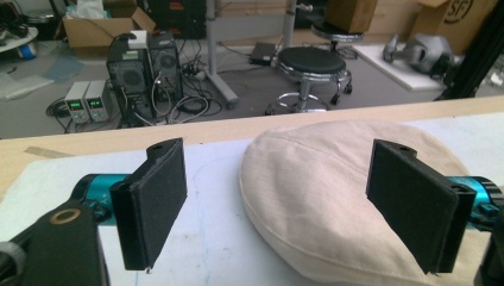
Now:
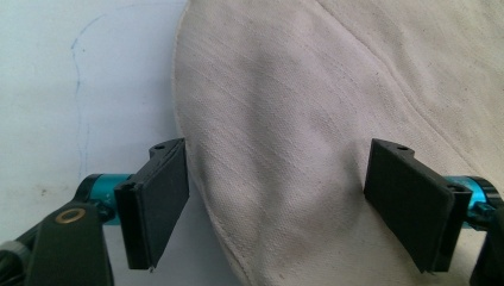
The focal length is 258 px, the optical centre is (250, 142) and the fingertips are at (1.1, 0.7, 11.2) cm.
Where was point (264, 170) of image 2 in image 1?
[290, 220]
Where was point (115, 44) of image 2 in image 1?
[210, 175]
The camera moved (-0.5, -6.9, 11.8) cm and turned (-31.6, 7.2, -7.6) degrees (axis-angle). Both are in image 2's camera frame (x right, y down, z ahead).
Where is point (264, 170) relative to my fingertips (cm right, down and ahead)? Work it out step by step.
In image 1: (290, 220)
Lens distortion: small
Without the rotation = (290, 220) rotated by (31.6, -7.2, 7.6) degrees = (255, 76)
Disparity in y = 76 - 170 = -94 px
Pixels from centre = 76 - 142 = -66 px
Depth = (focal length · move down - pixels from centre · move ahead) / disparity = (258 · (-6.9) - (-66) · 11.8) / (-94) = (-1780.2 - (-778.8)) / (-94) = -1001.4 / (-94) = 10.7 cm
Right of the camera = (x - centre x) · depth / focal length = (264 - 250) · 10.7 / 258 = 0.6 cm
Down from the camera = (y - centre y) · depth / focal length = (170 - 142) · 10.7 / 258 = 1.2 cm
From the fingertips = (right, down, depth) - fingertips = (0.6, 1.2, 10.7) - (1.1, 0.7, 11.2) = (-0.5, 0.5, -0.5) cm
Would the fingertips close on that exact spot? yes
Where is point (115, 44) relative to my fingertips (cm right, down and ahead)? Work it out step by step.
In image 1: (210, 175)
Lens distortion: small
Without the rotation = (210, 175) rotated by (31.6, -7.2, 7.6) degrees = (175, 15)
Disparity in x = 175 - 115 = 60 px
Pixels from centre = 175 - 250 = -75 px
Depth = (focal length · move right - pixels from centre · move ahead) / disparity = (258 · (-0.5) - (-75) · 11.8) / 60 = (-129 - (-885)) / 60 = 756 / 60 = 12.6 cm
Right of the camera = (x - centre x) · depth / focal length = (115 - 250) · 12.6 / 258 = -6.6 cm
Down from the camera = (y - centre y) · depth / focal length = (44 - 142) · 12.6 / 258 = -4.8 cm
From the fingertips = (right, down, depth) - fingertips = (-6.6, -4.8, 12.6) - (1.1, 0.7, 11.2) = (-7.7, -5.5, 1.4) cm
Would the fingertips close on that exact spot? no
